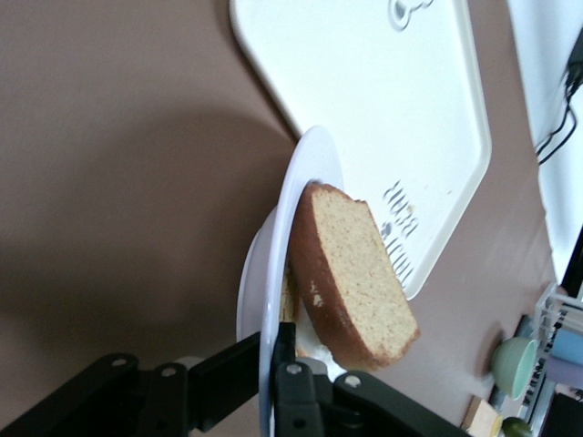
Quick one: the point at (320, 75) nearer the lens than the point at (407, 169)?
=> Yes
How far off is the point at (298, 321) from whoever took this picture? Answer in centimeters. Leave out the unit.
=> 18.2
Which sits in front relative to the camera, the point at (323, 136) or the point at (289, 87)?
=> point at (323, 136)
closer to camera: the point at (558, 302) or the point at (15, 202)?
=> point at (15, 202)
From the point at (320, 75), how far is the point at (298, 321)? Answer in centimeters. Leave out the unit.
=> 18.9
